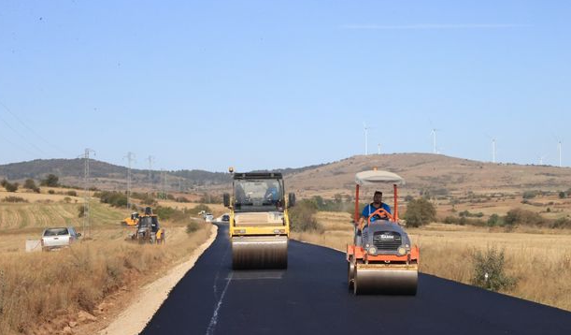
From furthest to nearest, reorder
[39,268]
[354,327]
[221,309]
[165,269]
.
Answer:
[165,269] > [39,268] > [221,309] > [354,327]

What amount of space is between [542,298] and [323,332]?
760 cm

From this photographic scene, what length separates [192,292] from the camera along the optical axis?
1783 centimetres

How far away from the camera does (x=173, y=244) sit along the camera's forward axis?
47.3 meters

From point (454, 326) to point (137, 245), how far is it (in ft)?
85.6

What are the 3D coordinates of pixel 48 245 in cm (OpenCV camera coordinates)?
(-1300, 427, 3985)

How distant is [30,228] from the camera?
246 feet

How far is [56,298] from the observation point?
15557 mm

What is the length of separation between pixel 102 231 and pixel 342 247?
40660 millimetres

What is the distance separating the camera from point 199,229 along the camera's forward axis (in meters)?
79.3

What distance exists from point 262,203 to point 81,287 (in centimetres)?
851

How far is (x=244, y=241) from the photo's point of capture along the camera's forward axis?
2405cm

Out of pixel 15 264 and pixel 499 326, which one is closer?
pixel 499 326

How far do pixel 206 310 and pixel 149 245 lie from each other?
961 inches

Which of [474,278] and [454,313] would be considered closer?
[454,313]

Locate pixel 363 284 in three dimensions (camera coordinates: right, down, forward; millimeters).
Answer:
(1708, 2584, 16005)

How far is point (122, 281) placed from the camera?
2349 centimetres

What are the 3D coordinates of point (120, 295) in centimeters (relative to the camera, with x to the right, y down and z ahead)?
(-464, 358, 2040)

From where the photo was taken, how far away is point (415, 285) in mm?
15908

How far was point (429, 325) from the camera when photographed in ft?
39.5

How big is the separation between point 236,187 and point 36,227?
2248 inches

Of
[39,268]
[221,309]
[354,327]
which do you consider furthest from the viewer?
[39,268]
